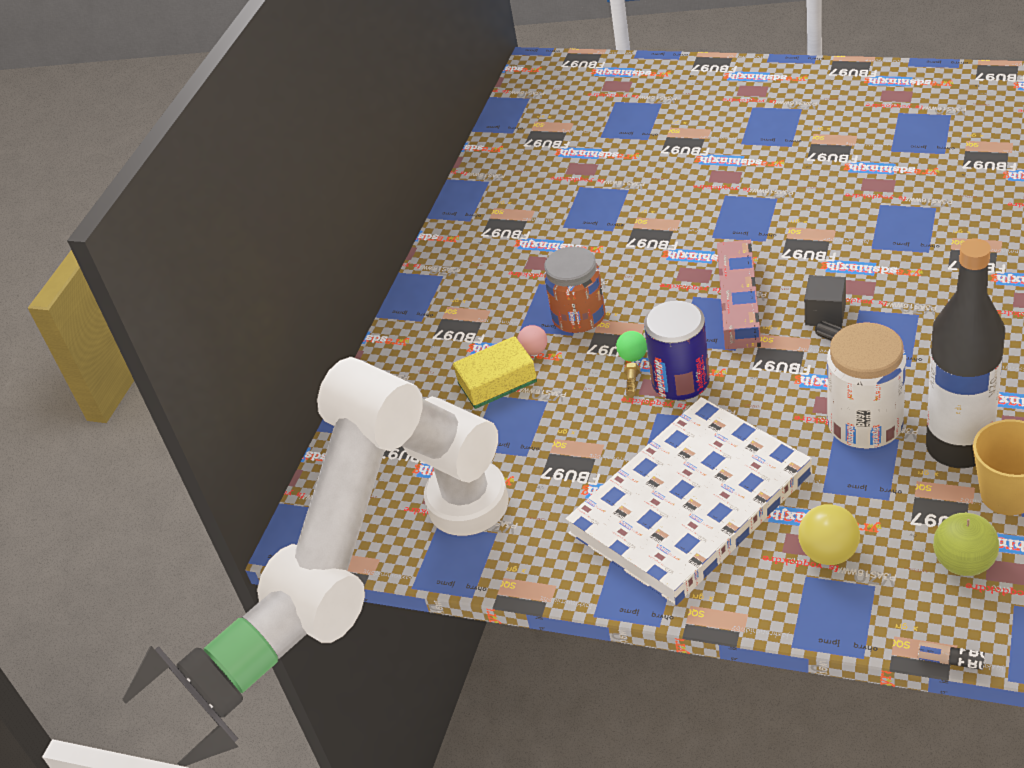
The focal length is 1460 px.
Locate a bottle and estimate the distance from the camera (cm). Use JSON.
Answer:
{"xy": [964, 362], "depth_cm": 156.8}

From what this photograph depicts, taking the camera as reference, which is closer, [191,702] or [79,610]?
[191,702]

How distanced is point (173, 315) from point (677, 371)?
0.617 meters

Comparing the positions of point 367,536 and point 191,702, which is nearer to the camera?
point 367,536

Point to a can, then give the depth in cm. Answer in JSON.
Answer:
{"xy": [677, 350], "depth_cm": 176.6}

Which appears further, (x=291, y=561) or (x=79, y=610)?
(x=79, y=610)

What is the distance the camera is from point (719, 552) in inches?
64.26

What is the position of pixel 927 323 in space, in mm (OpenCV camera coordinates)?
(531, -77, 1860)

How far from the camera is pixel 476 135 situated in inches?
91.12

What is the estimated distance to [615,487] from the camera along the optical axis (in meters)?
1.713

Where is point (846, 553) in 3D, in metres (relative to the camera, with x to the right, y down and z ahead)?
(0.364, 0.184, 1.583)

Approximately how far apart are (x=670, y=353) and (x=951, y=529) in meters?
0.401

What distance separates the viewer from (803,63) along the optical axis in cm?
231.2

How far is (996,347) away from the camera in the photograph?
1.560 m

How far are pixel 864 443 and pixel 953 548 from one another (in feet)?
0.681

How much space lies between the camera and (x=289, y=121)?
174.4 cm

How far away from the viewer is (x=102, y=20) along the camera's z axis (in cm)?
420.8

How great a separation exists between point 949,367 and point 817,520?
220mm

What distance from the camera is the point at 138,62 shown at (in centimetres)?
427.1
